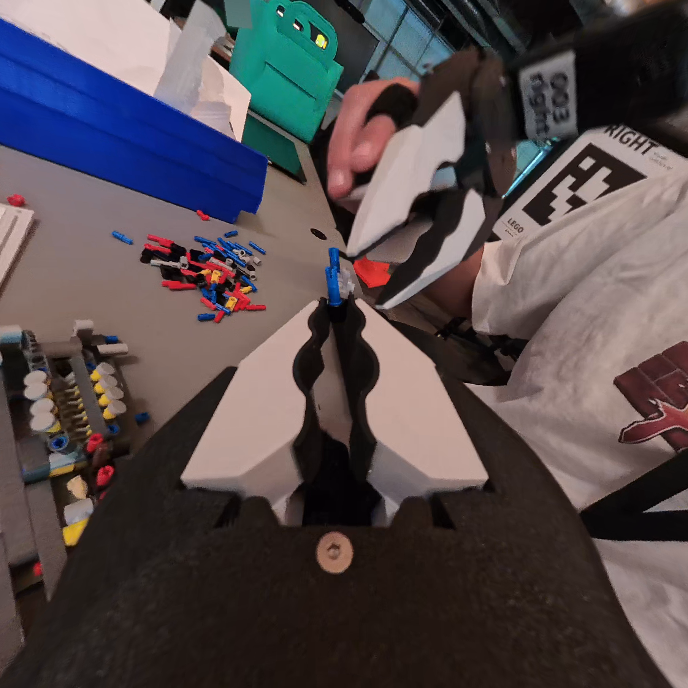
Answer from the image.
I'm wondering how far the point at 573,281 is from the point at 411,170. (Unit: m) 0.293
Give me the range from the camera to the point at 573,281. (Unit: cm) 33.0
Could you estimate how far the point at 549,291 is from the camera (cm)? 34.5
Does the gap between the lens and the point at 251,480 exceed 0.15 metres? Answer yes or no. No
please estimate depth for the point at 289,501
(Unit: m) 0.202
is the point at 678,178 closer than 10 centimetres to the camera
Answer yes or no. No
